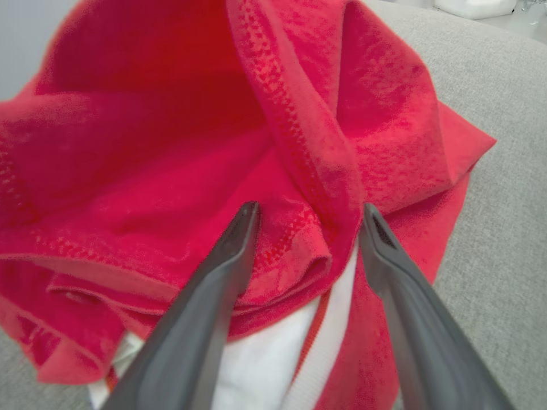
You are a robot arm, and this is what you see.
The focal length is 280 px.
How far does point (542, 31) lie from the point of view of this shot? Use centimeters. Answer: 135.9
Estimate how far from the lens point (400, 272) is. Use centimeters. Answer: 7.5
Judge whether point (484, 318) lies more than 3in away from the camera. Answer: Yes
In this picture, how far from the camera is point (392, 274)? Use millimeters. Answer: 76
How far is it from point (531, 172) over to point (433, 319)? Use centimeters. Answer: 18.4
